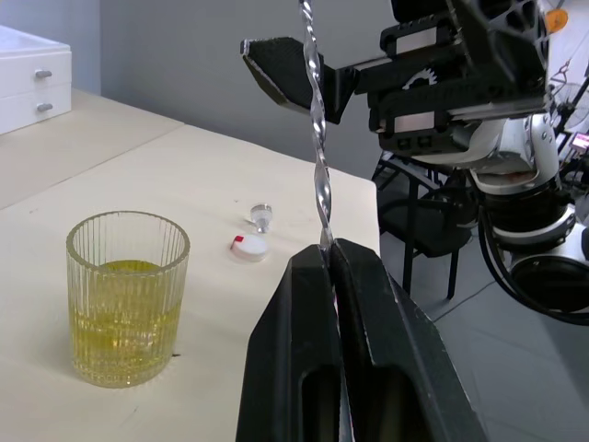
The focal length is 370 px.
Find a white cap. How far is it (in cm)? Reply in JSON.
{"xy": [250, 248], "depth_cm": 39.5}
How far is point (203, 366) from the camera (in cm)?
26.7
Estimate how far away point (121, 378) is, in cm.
23.4
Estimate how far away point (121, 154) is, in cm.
53.3
